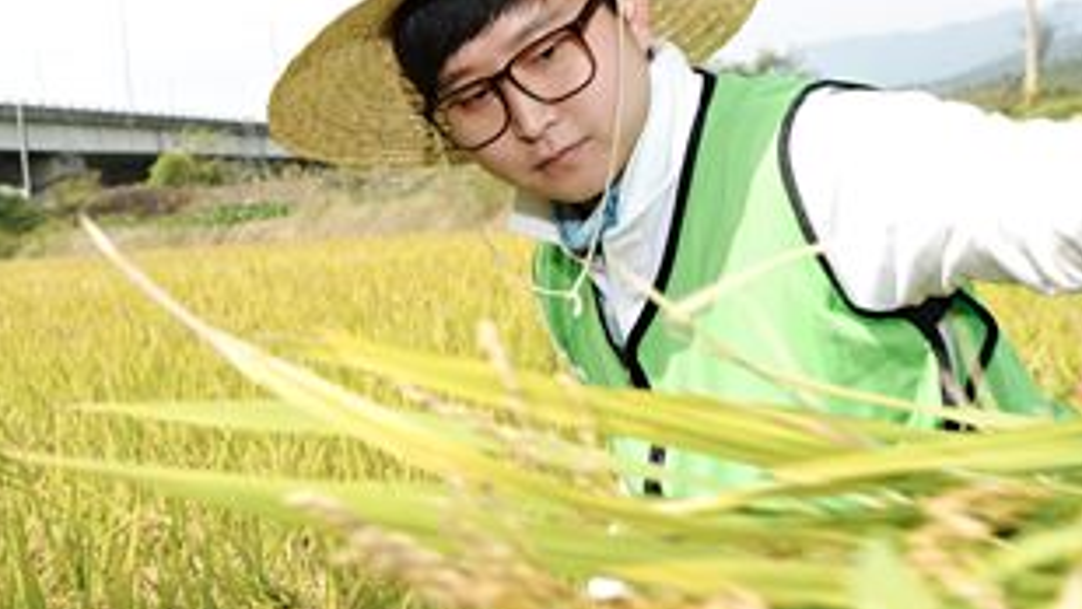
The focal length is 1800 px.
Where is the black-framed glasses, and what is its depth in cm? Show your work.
Location: (523, 71)
Opposite edges: (442, 134), (604, 1)
Size in the image = sqrt((604 - 442)**2 + (134 - 1)**2) = 210 px
Actual size ~ 16.8 cm
Distance = focal length * actual size / size in the image = 1800 * 16.8 / 210 = 144.0 cm
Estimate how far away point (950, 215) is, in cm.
129.4
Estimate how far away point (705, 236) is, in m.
1.459
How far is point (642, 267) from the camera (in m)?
1.509
